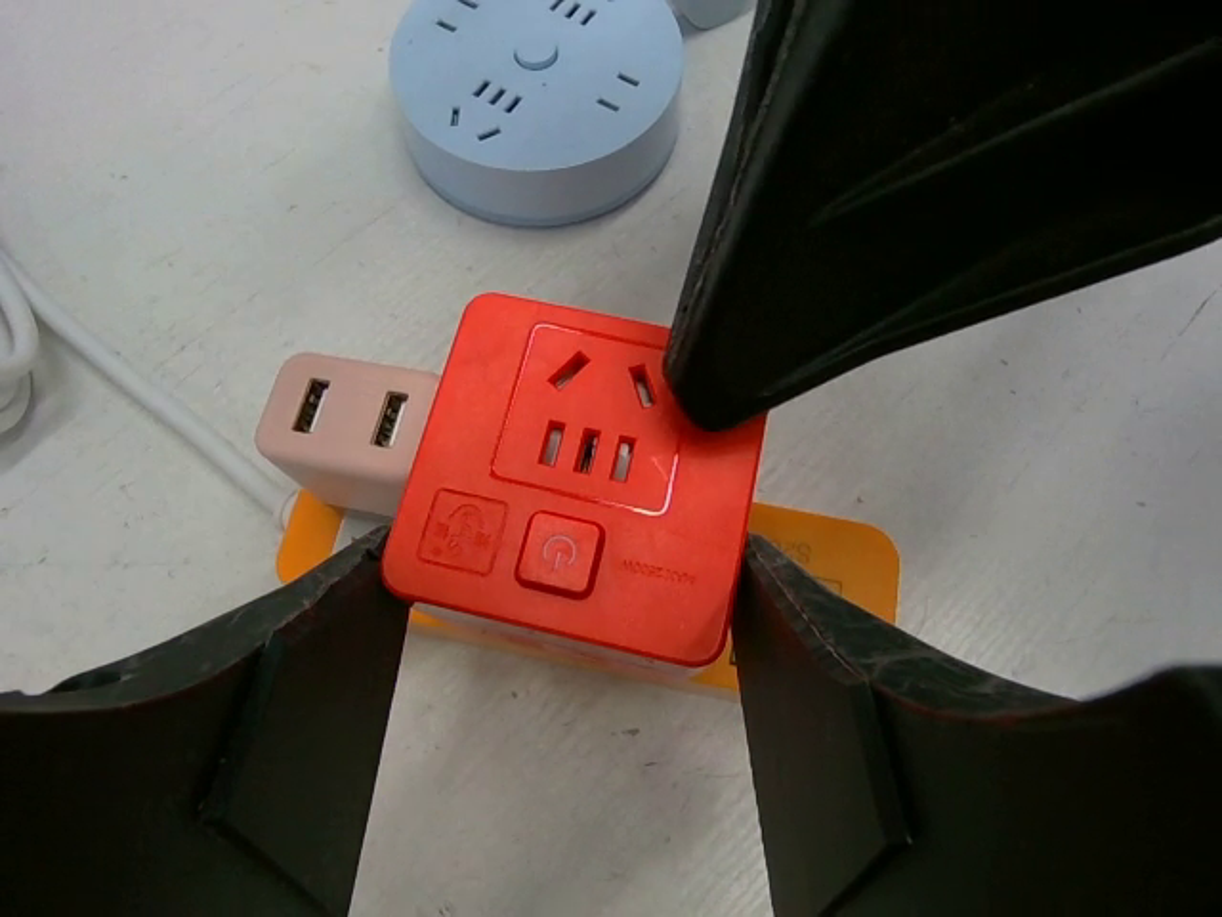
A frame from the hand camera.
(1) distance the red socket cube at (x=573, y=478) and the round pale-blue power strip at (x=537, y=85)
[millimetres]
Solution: 176 mm
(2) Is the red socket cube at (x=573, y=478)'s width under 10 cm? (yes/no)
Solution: yes
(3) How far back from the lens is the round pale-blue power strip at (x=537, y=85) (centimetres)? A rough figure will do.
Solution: 25 cm
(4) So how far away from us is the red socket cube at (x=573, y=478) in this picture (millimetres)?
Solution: 128 mm
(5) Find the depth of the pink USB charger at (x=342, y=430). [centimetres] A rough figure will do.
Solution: 16 cm
